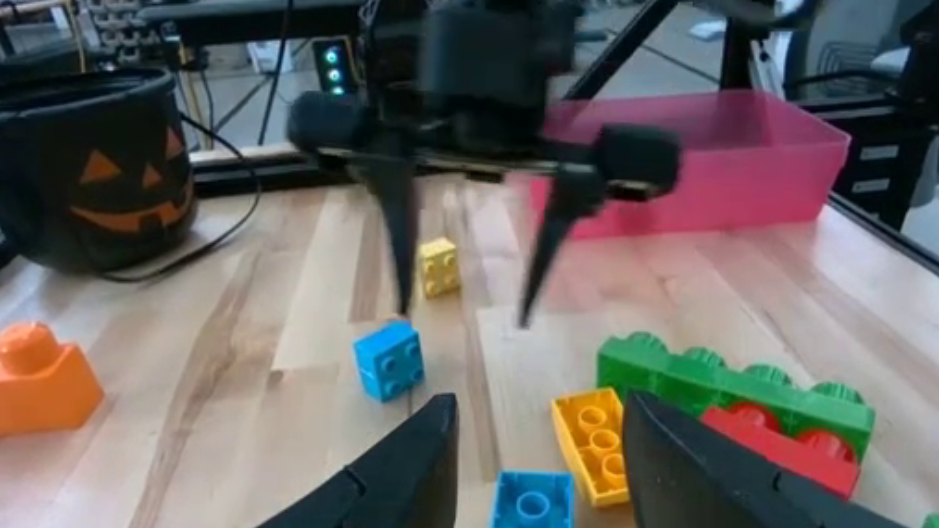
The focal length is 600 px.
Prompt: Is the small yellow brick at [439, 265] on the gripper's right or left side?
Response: left

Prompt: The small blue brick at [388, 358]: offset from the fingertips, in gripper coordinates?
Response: left: 6.6 cm, down: 8.0 cm, forward: 20.1 cm

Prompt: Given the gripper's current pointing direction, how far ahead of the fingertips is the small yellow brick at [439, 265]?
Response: 31.1 cm

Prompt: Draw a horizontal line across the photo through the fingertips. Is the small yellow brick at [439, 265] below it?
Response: no

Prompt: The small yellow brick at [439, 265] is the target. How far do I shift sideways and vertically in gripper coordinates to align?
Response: left: 4.7 cm, down: 5.9 cm

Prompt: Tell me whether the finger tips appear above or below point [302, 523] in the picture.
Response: above

